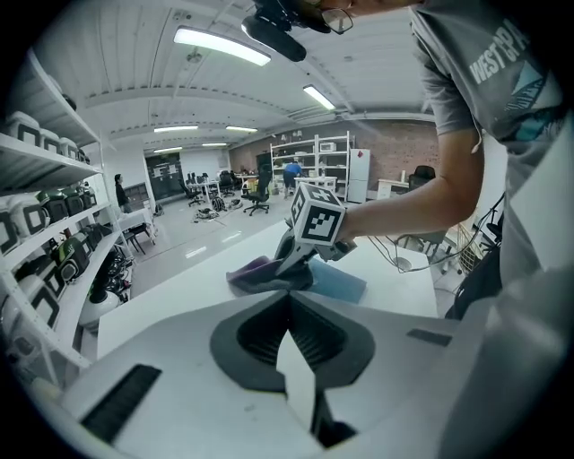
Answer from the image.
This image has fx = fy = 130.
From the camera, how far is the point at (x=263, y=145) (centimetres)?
527.9 cm
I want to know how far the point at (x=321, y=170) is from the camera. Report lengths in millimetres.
4286 mm
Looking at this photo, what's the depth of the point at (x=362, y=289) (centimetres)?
27.2 cm
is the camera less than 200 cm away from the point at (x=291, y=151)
No
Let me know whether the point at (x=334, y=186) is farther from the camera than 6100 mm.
No
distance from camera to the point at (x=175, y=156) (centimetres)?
472.5 cm
